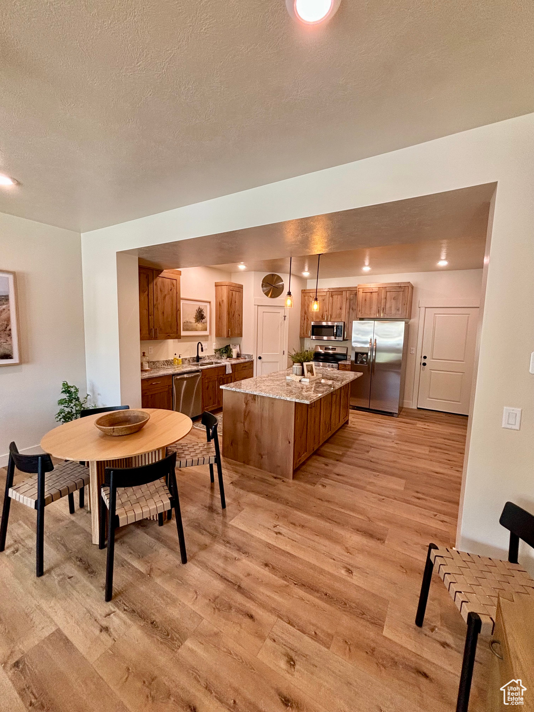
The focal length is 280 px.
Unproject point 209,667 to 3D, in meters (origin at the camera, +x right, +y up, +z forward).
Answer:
(-0.27, -1.48, 1.31)

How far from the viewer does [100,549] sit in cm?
199

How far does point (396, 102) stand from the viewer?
1365mm

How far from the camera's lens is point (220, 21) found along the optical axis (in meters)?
1.02

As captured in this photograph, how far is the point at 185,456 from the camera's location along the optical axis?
2365 mm

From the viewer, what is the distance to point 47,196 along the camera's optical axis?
8.30 feet

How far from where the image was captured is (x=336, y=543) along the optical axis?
6.89 ft

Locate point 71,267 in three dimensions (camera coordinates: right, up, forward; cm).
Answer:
(-248, 112, 351)

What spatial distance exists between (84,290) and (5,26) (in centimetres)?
293

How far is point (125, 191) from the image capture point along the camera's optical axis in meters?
2.38

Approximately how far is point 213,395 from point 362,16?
4697 millimetres

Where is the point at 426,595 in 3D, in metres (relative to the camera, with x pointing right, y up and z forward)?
(0.84, -1.27, 1.47)

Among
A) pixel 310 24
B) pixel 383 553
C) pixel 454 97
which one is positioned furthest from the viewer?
pixel 383 553

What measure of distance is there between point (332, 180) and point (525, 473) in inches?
86.4

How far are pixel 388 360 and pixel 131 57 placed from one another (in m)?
5.12

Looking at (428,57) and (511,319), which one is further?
(511,319)

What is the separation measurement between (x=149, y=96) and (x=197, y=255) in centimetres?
197

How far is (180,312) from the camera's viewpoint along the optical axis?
471 cm

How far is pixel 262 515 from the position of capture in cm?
238

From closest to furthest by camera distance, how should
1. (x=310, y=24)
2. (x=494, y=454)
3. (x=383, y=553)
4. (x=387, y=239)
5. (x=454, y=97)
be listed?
(x=310, y=24), (x=454, y=97), (x=494, y=454), (x=383, y=553), (x=387, y=239)

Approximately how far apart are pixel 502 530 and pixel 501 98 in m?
2.31

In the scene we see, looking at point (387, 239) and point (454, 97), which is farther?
point (387, 239)
